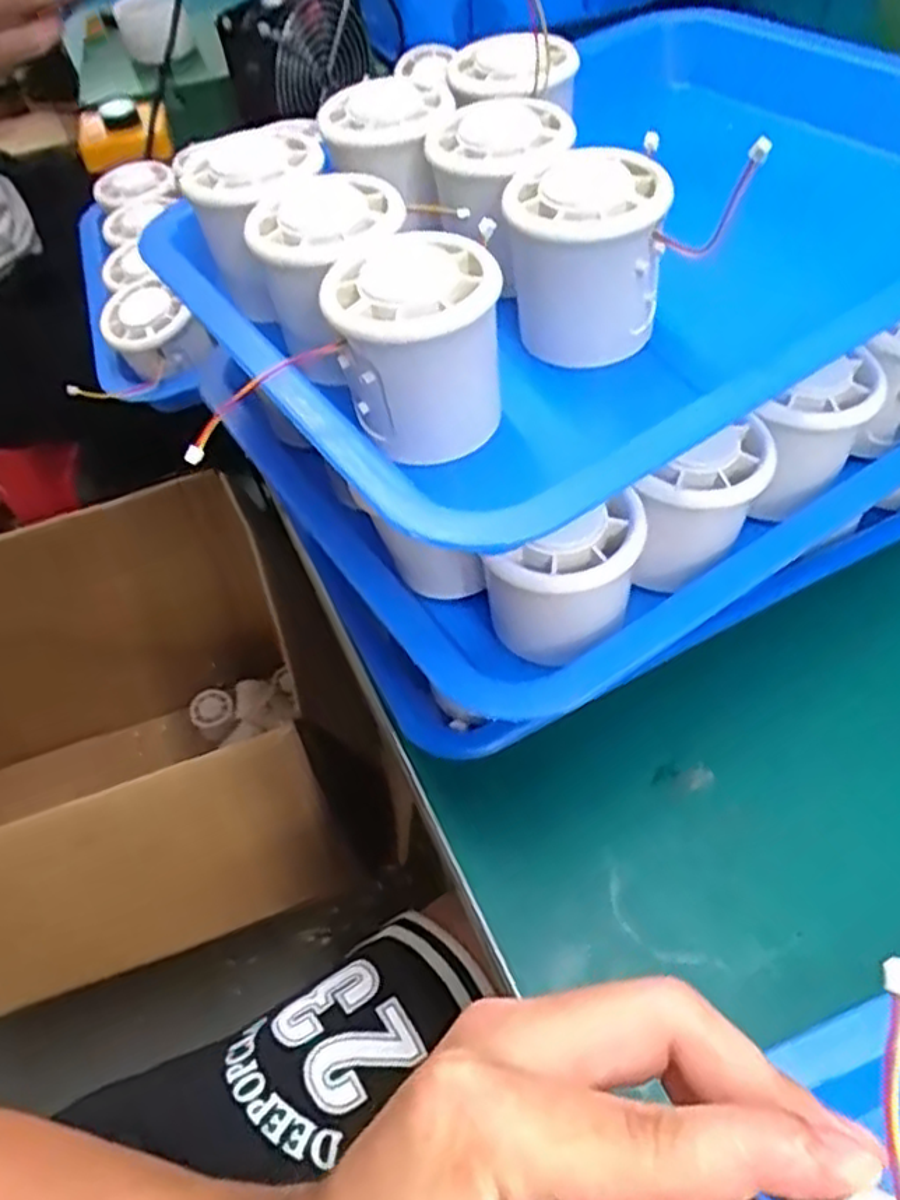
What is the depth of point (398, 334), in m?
0.263
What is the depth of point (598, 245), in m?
0.287
